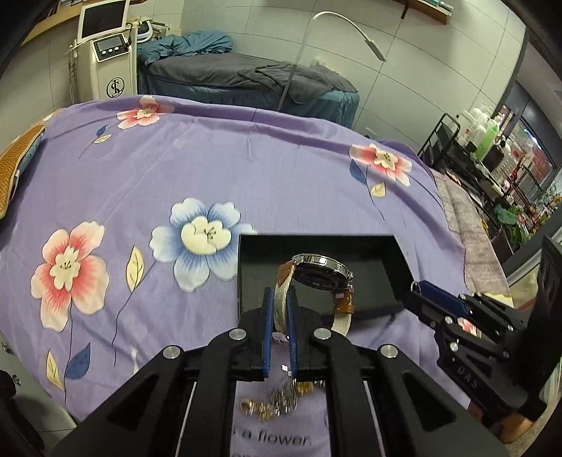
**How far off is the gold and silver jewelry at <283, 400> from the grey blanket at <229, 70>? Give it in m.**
1.173

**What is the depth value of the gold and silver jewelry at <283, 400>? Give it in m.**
0.163

